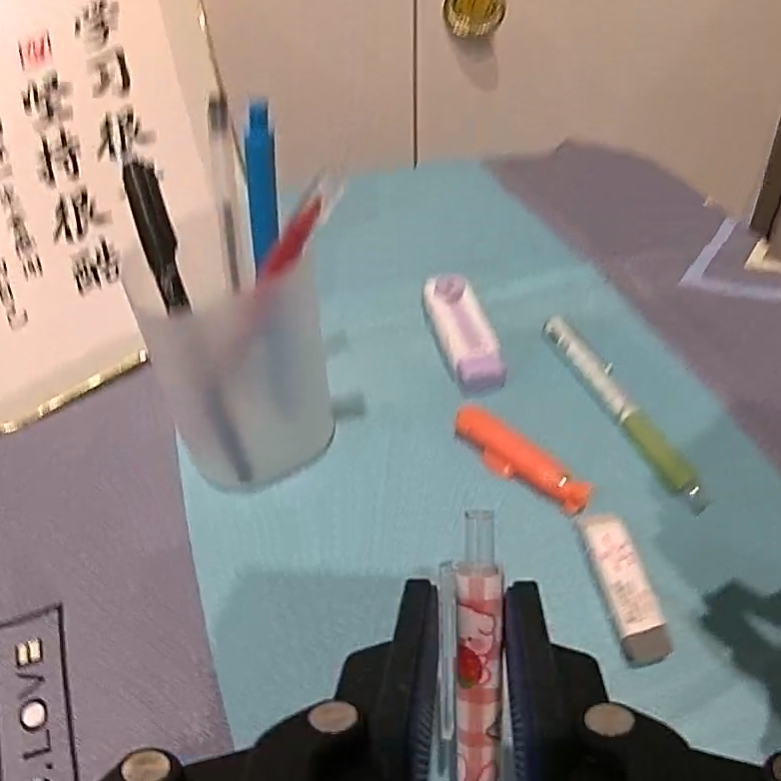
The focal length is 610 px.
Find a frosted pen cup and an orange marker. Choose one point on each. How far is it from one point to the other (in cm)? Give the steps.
Frosted pen cup: at (244, 385), depth ≈ 20.8 cm
Orange marker: at (520, 456), depth ≈ 25.2 cm
Offset in the image plane ≈ 10.5 cm
Depth offset = 25.2 − 20.8 = 4.4 cm
Distance = √(offset in the image plane² + depth offset²) = √(10.5² + 4.4²) = 11.4 cm
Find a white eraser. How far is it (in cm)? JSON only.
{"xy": [624, 583], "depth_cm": 21.4}
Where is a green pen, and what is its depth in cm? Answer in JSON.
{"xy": [624, 402], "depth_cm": 27.9}
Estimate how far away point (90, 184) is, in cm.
24.6
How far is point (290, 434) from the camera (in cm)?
23.9
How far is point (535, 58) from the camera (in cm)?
58.2
